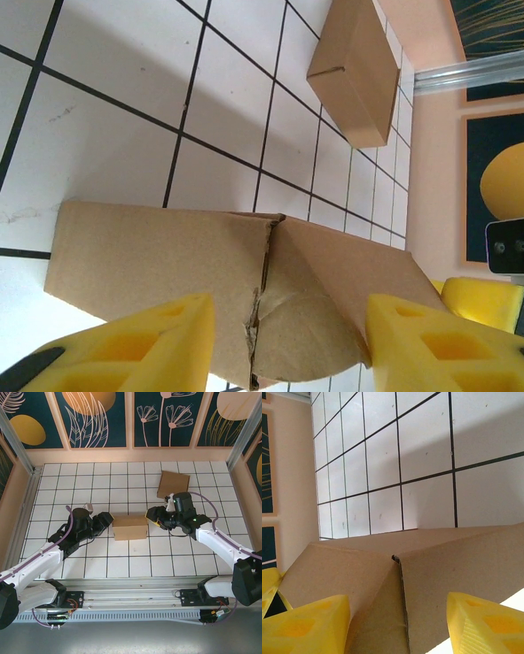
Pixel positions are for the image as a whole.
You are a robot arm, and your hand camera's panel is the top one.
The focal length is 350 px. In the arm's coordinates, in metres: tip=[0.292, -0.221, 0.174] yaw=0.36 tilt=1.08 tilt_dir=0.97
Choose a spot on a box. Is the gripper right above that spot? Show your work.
Box: at (160, 260)
Spot straight below the gripper: (28, 257)
Gap right in the image ≈ 0.011 m
Gap up in the image ≈ 0.006 m
Image right, in the arm's axes = (cos(yaw), sin(yaw)) = (cos(0.36), sin(0.36)) = (0.936, 0.352)
Image up, in the arm's axes = (-sin(yaw), cos(yaw)) = (-0.352, 0.936)
Move = gap right * image right + gap up * image up = 0.011 * (0.936, 0.352) + 0.006 * (-0.352, 0.936) = (0.008, 0.009) m
Goal = tip + move = (0.292, -0.221) + (0.008, 0.009) = (0.300, -0.212) m
Distance to move = sqrt(0.008^2 + 0.009^2) = 0.012 m
Lined up (within 0.02 m)? 0.012 < 0.02, so yes
